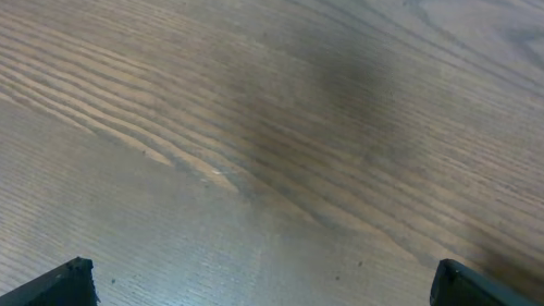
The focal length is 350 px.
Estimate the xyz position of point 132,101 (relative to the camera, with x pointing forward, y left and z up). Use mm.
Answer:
(317, 128, 47)

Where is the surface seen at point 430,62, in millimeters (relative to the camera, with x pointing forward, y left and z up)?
(349, -154, 88)

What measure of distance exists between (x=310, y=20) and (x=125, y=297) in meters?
0.301

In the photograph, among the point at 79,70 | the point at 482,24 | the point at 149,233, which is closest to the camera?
the point at 149,233

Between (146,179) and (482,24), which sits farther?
(482,24)

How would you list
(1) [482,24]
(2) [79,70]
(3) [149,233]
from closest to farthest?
(3) [149,233] < (2) [79,70] < (1) [482,24]

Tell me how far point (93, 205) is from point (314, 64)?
236 mm

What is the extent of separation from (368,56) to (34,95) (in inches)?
12.40

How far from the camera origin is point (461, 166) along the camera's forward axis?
322 mm

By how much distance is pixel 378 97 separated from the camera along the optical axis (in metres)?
0.335

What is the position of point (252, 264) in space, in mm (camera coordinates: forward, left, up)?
(287, 16, -90)

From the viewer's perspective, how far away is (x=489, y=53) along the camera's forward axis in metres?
0.356

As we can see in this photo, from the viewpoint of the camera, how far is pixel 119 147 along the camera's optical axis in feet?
1.001

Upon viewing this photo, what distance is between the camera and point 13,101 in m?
0.309

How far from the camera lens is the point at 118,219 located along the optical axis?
0.947 ft

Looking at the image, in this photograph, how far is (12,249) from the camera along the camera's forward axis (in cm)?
27.6

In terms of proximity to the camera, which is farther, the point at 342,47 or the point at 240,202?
the point at 342,47

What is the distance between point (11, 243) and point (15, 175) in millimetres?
57

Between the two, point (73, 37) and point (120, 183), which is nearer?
point (120, 183)

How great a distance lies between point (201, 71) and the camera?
12.99 inches

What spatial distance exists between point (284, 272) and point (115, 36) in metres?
0.268

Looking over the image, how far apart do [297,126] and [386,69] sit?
106 mm

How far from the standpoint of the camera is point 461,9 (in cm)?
36.8
